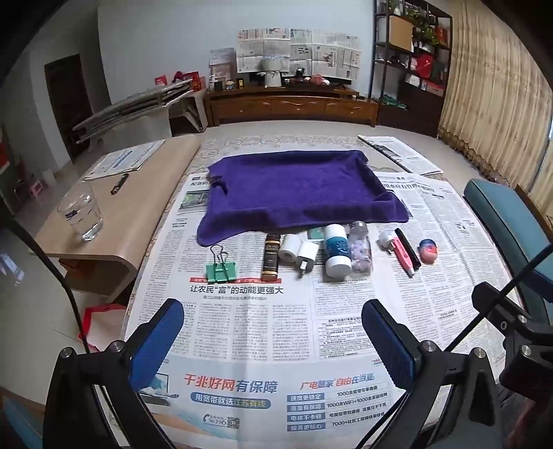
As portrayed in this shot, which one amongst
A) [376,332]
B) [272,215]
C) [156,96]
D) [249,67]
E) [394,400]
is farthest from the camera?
[249,67]

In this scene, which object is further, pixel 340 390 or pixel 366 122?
pixel 366 122

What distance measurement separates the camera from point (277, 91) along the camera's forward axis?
69.33 inches

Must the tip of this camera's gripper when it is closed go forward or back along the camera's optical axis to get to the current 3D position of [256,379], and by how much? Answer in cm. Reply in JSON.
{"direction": "forward", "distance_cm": 7.5}

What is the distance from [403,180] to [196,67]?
2522 mm

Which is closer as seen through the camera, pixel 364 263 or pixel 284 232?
pixel 364 263

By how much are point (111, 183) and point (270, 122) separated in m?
1.903

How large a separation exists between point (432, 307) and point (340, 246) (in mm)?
181

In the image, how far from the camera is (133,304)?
266 millimetres

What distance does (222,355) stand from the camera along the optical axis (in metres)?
0.225

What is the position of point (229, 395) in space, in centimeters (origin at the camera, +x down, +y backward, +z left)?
(17.7, -19.2, 5.0)

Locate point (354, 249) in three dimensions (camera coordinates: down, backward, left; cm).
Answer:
(1.4, -29.6, -11.9)

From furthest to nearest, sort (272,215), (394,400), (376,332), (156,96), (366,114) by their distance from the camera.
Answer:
(366,114) > (156,96) > (272,215) > (394,400) > (376,332)

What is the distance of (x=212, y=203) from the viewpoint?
1.173 ft

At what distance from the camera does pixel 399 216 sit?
1.204 ft

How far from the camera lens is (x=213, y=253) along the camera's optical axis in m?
0.329

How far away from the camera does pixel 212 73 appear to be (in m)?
1.796

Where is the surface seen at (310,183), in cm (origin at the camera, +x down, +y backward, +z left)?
(-12.3, -44.1, -8.0)

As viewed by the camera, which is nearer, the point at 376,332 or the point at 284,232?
the point at 376,332

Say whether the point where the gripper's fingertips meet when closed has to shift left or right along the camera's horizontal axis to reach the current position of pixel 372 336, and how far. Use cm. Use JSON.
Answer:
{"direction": "right", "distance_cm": 5.1}

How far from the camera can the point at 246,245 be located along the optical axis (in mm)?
338

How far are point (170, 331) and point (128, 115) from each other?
5.127 ft

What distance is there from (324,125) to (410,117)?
1216 mm

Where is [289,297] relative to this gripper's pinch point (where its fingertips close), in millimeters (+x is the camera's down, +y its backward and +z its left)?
(42, -146, -22)

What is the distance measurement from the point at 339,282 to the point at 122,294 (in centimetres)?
47.7

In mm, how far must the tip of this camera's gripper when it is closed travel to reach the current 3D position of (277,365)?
141

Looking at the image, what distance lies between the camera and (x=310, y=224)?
1.149 ft
